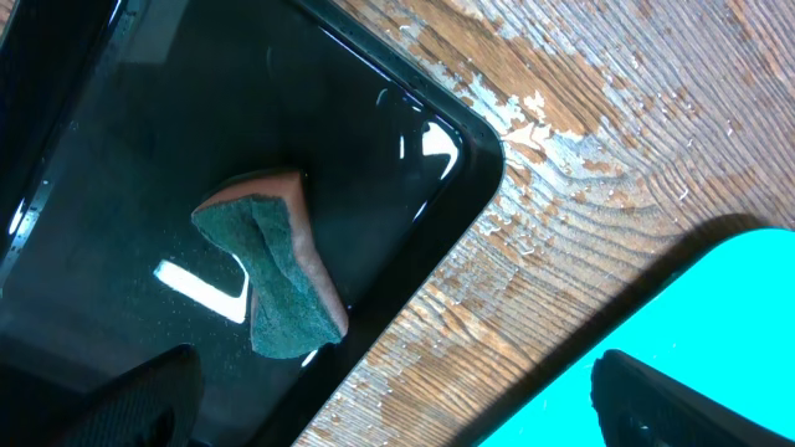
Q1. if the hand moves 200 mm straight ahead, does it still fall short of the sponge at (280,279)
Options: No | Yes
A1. No

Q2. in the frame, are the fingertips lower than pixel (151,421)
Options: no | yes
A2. no

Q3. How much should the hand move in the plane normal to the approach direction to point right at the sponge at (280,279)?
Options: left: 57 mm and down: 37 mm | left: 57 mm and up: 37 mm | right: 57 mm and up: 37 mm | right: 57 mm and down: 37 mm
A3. left: 57 mm and down: 37 mm

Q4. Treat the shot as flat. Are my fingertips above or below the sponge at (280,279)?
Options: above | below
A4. below

